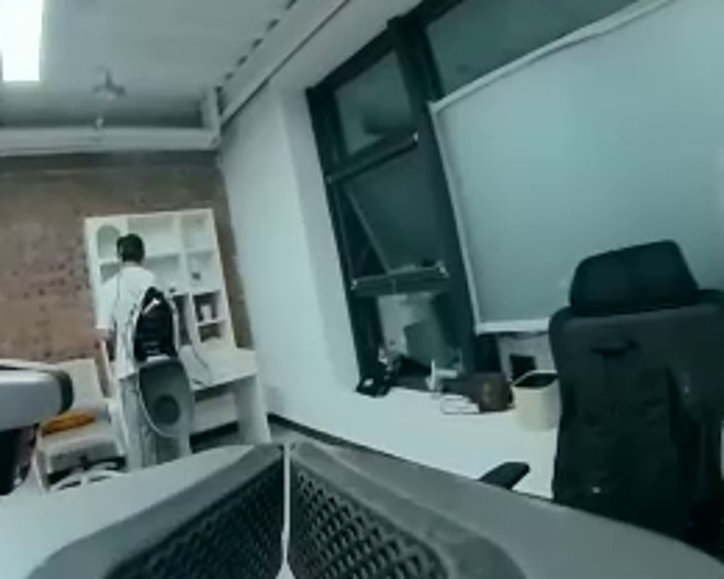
chair in frame = YES
